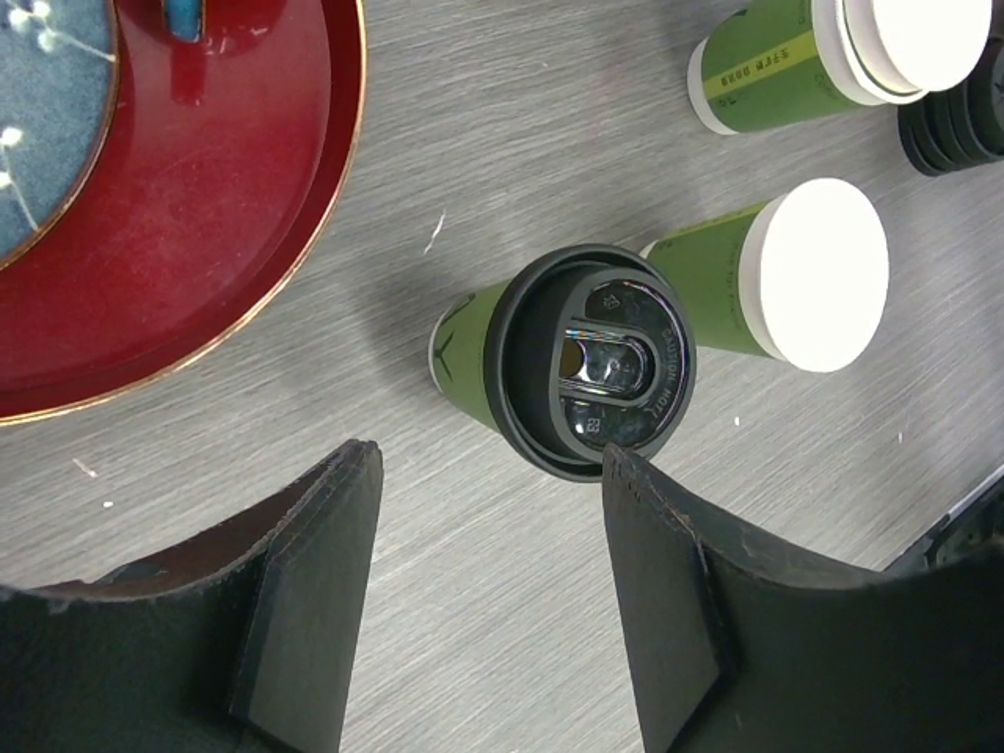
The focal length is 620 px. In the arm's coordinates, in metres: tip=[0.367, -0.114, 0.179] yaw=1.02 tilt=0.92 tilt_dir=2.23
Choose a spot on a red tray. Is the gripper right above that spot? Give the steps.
Red tray: at (204, 204)
Spot straight below the gripper: (348, 404)
Gap right in the image ≈ -0.062 m
Gap up in the image ≈ 0.088 m
Image right, in the arm's axes = (cos(yaw), sin(yaw)) = (cos(1.02), sin(1.02)) = (0.523, 0.852)
Image up, in the arm's axes = (-sin(yaw), cos(yaw)) = (-0.852, 0.523)
Move = gap right × image right + gap up × image up = -0.062 × (0.523, 0.852) + 0.088 × (-0.852, 0.523) = (-0.107, -0.007) m
Goal = tip + move = (0.367, -0.114) + (-0.107, -0.007) = (0.260, -0.121) m
Distance to move = √((-0.107)² + (-0.007)²) = 0.107 m
Lined up (within 0.02 m)? 0.107 ≥ 0.02, so no
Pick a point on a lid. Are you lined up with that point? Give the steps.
Lid: at (824, 254)
Spot straight below the gripper: (348, 404)
Gap right in the image ≈ 0.191 m
Gap up in the image ≈ 0.069 m
Image right, in the arm's axes = (cos(yaw), sin(yaw)) = (cos(1.02), sin(1.02)) = (0.523, 0.852)
Image up, in the arm's axes = (-sin(yaw), cos(yaw)) = (-0.852, 0.523)
Move = gap right × image right + gap up × image up = 0.191 × (0.523, 0.852) + 0.069 × (-0.852, 0.523) = (0.041, 0.199) m
Goal = tip + move = (0.367, -0.114) + (0.041, 0.199) = (0.408, 0.085) m
Distance to move = √(0.041² + 0.199²) = 0.203 m
Lined up (within 0.02 m)? 0.203 ≥ 0.02, so no
